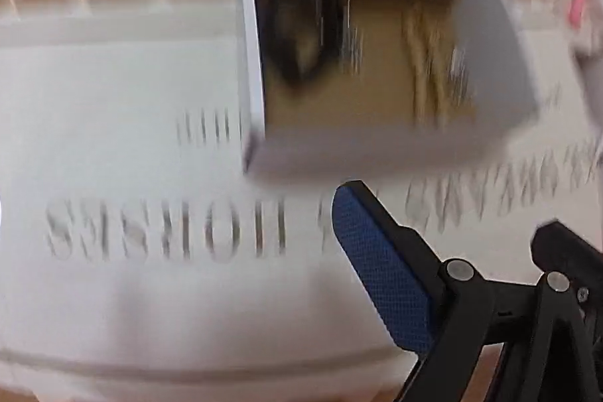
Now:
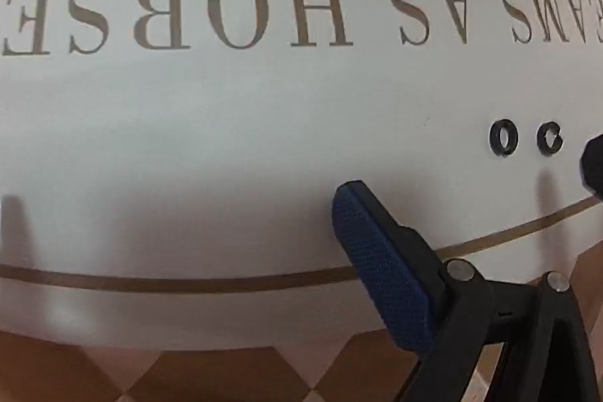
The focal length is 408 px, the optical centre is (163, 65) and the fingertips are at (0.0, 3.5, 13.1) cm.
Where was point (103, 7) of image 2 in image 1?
[142, 226]
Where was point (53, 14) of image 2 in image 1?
[112, 228]
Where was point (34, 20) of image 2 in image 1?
[100, 232]
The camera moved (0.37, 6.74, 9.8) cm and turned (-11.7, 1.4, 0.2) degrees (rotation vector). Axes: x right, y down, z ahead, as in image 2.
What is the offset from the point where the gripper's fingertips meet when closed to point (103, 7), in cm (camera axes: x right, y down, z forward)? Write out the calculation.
In image 1: (142, 226)
Lens distortion: too large to triangulate
Depth by eye ~ 13.7 cm
Right of the camera = (x - centre x) * depth / focal length = (103 - 163) * 13.7 / 408 = -2.0 cm
Down from the camera = (y - centre y) * depth / focal length = (7 - 65) * 13.7 / 408 = -1.9 cm
Offset = (right, down, depth) - fingertips = (-2.0, -1.9, 13.7) - (0.0, 3.5, 13.1) = (-2.0, -5.4, 0.6) cm
Between the fingers? no
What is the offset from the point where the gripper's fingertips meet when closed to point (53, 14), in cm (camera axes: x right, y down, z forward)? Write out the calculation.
In image 1: (112, 228)
Lens distortion: too large to triangulate
Depth by eye ~ 13.8 cm
Right of the camera = (x - centre x) * depth / focal length = (53 - 163) * 13.8 / 408 = -3.7 cm
Down from the camera = (y - centre y) * depth / focal length = (14 - 65) * 13.8 / 408 = -1.7 cm
Offset = (right, down, depth) - fingertips = (-3.7, -1.7, 13.8) - (0.0, 3.5, 13.1) = (-3.7, -5.2, 0.7) cm
Between the fingers? no
